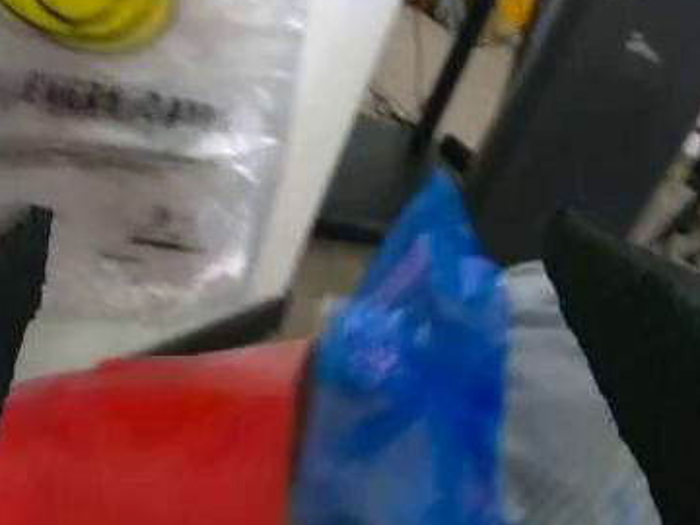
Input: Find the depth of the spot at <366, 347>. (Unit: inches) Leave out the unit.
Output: 7.1
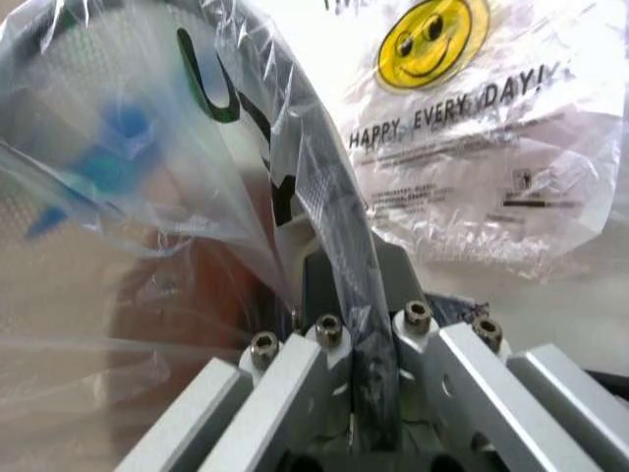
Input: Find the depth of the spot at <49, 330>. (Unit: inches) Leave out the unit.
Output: 6.8
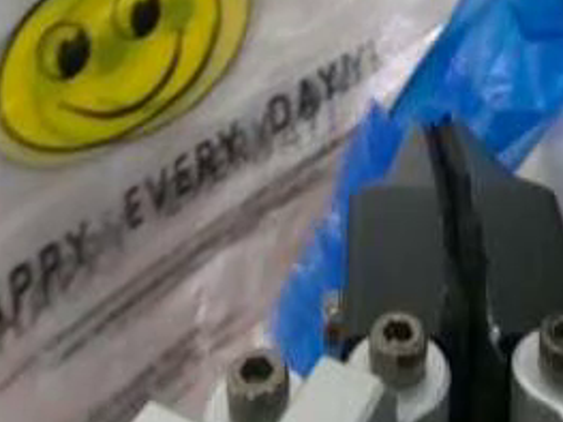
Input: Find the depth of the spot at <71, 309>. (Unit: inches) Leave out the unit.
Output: 13.3
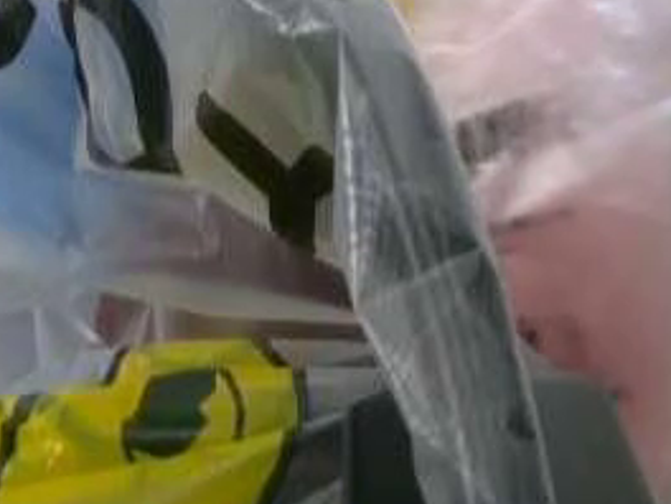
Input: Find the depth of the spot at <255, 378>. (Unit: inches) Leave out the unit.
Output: 5.1
